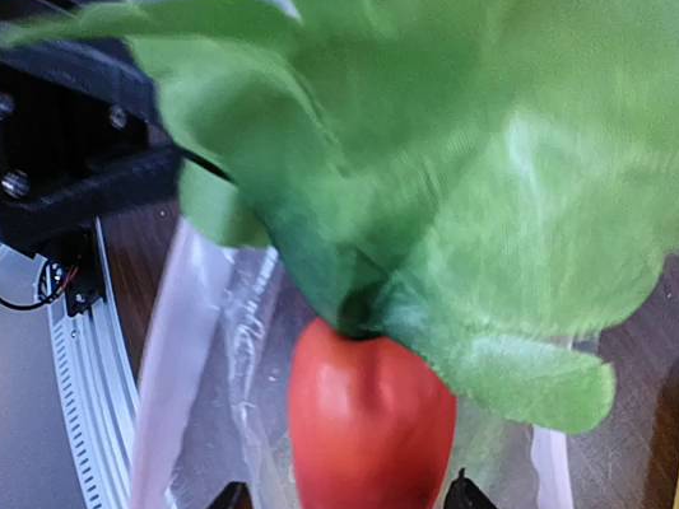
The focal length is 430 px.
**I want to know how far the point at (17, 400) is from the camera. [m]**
0.469 meters

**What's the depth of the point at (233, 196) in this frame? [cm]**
8.1 centimeters

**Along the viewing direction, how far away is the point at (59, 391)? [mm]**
446 millimeters

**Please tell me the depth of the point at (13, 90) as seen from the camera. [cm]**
7.5 centimeters

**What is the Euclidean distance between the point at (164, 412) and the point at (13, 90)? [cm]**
37.8 centimeters

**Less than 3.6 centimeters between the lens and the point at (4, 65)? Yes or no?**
no

